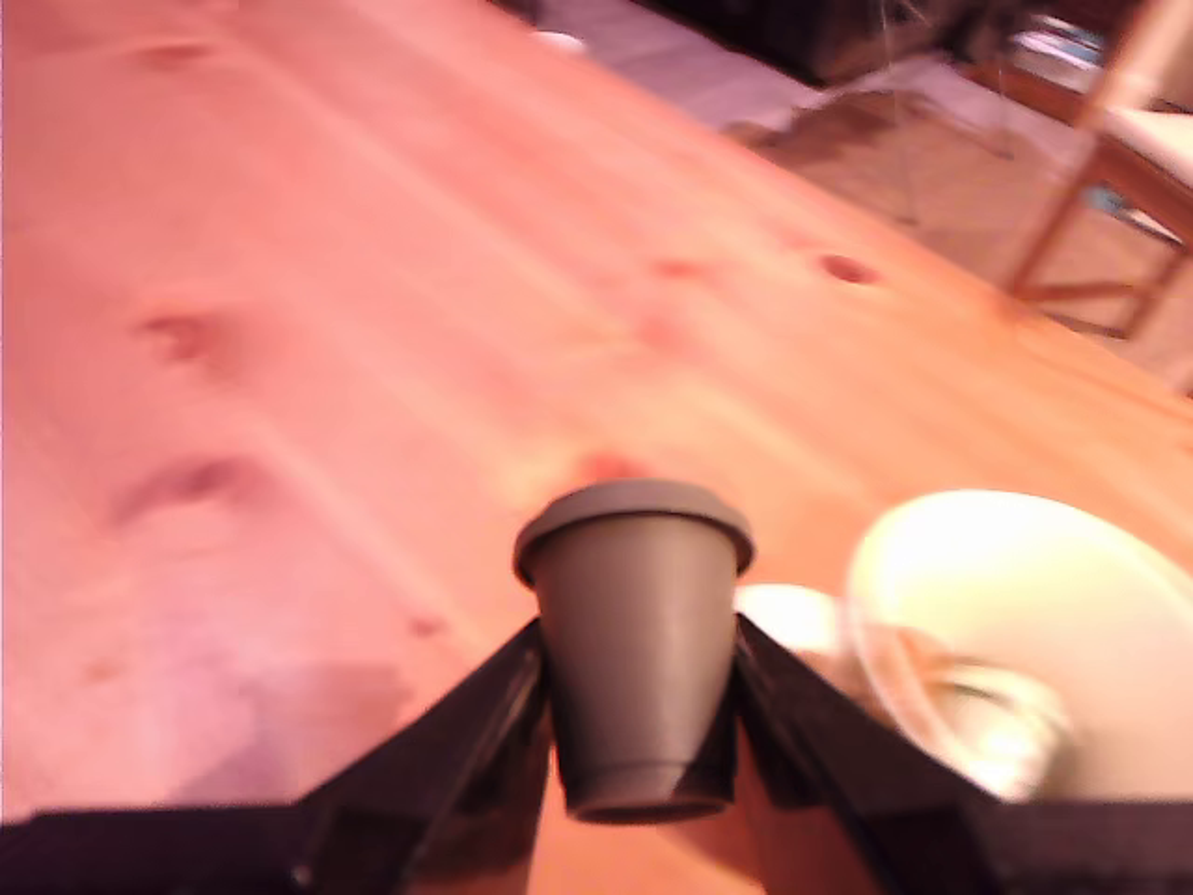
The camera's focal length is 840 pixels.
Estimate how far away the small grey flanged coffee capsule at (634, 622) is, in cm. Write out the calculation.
Physical span ≈ 4.5 cm
Edges: (634, 480), (634, 823)
Apparent span = 823 - 480 = 343 px
Depth = focal length × physical span / apparent span = 840 × 4.5 / 343 = 11.0 cm
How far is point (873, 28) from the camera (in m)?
2.397
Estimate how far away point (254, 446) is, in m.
0.269
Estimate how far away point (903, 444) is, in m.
0.324
